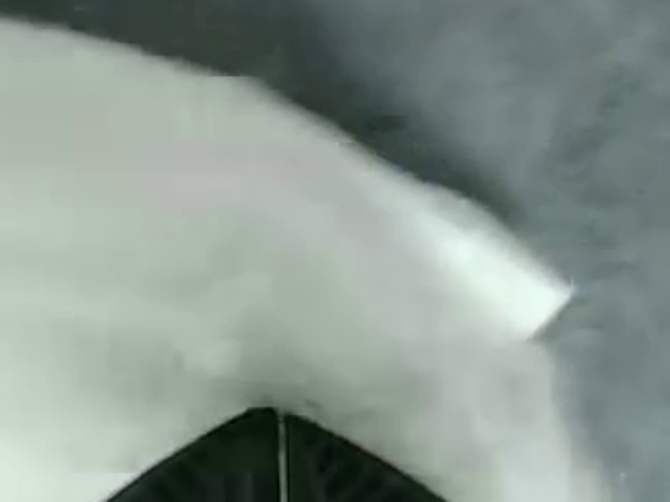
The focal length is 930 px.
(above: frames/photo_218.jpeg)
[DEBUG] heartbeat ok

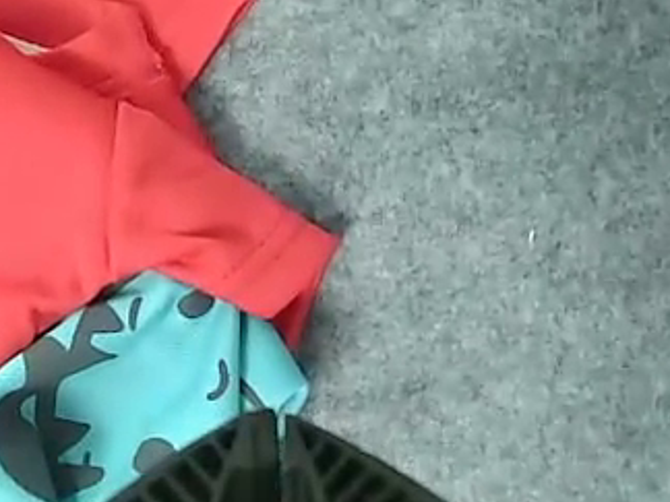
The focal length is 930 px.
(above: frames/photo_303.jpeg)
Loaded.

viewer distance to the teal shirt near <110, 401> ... 23cm
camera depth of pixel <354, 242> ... 26cm
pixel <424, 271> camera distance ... 26cm
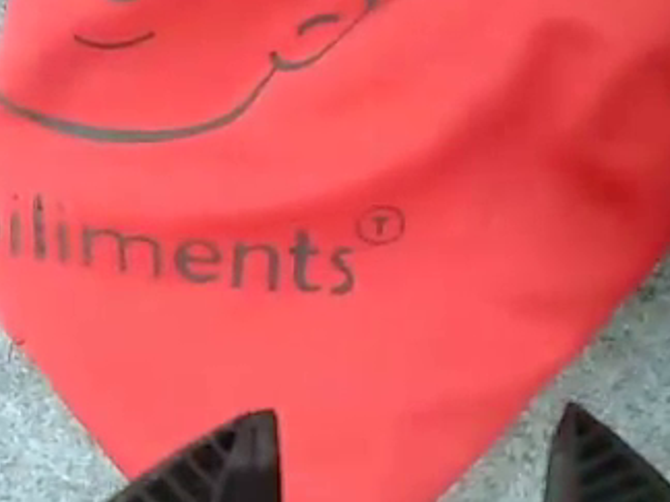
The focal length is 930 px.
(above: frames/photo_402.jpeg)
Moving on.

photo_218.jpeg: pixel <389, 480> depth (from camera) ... 11cm
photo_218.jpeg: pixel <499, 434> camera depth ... 13cm
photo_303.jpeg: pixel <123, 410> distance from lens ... 23cm
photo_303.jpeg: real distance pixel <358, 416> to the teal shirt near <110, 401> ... 7cm
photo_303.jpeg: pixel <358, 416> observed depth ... 27cm
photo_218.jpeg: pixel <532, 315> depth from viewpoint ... 13cm
